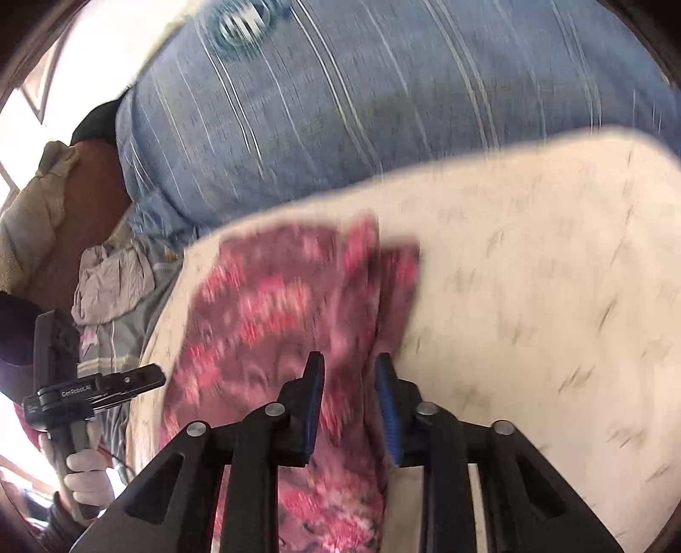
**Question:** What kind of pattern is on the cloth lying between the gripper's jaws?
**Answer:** It has a floral pattern.

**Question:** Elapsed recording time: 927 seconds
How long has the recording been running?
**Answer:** 927 seconds

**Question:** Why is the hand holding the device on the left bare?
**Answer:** It isn't bare; that hand is wearing a light-coloured glove.

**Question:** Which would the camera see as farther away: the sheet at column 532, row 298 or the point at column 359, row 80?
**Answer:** The point at column 359, row 80.

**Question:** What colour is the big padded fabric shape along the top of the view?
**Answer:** Blue

